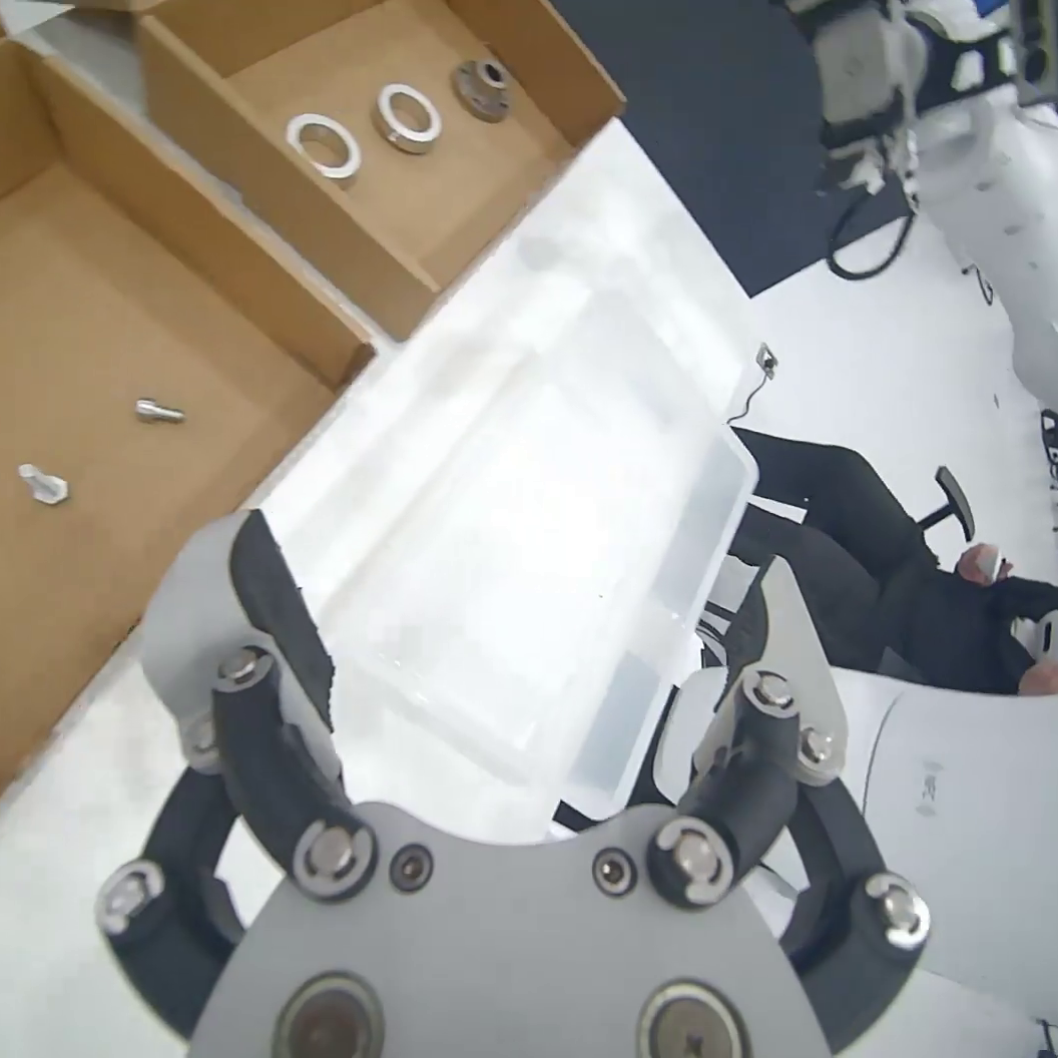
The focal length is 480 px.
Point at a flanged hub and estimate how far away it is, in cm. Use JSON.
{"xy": [483, 77], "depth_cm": 38.7}
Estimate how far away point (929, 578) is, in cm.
110.4
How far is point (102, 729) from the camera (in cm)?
23.3
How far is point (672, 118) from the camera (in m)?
0.889
